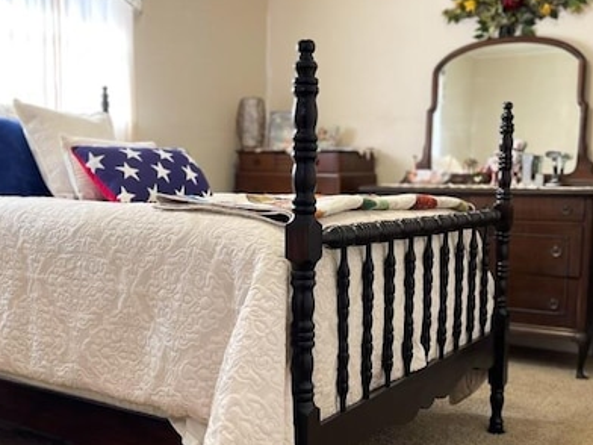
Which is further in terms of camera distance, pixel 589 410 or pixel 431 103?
pixel 431 103

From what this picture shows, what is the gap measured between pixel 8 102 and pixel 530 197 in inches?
91.8

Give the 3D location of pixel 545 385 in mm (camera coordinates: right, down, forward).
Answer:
(1068, 700, 3127)

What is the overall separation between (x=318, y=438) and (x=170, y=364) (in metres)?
0.34

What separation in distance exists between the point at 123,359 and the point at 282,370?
402 mm

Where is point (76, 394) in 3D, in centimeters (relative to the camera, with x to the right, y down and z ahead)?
(-52, 41, 170)

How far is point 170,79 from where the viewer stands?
12.8ft

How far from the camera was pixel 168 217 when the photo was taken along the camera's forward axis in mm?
1583

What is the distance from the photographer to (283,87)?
15.0ft

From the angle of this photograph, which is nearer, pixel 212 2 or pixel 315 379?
pixel 315 379

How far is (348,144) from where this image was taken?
4.37 m

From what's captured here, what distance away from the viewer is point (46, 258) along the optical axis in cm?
172

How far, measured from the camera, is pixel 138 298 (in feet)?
5.11

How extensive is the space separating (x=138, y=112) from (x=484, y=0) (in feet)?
6.18

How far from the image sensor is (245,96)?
14.6 feet

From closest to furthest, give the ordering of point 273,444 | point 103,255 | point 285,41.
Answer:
point 273,444, point 103,255, point 285,41

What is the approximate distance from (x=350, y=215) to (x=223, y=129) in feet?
8.57

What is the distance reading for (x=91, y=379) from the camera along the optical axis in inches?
63.8

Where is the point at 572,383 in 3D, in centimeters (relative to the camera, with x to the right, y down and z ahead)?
(119, 70, 316)

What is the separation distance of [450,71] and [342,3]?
795mm

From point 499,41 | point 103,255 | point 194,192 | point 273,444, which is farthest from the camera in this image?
point 499,41

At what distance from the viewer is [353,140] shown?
14.3ft

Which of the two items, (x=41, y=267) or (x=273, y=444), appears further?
(x=41, y=267)
